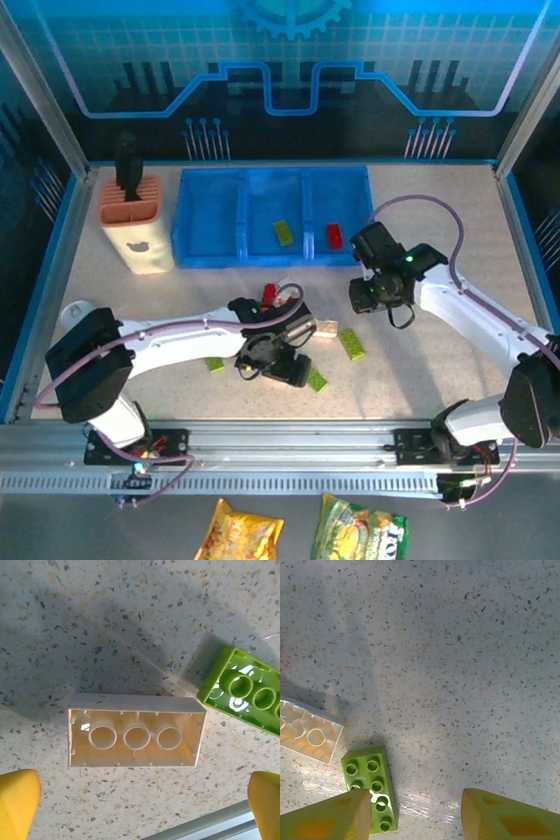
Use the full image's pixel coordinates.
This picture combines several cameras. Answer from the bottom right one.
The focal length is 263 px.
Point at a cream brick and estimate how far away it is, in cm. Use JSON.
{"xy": [296, 728], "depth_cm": 19.0}
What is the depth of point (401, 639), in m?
0.20
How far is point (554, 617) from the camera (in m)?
0.20
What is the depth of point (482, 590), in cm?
19.6
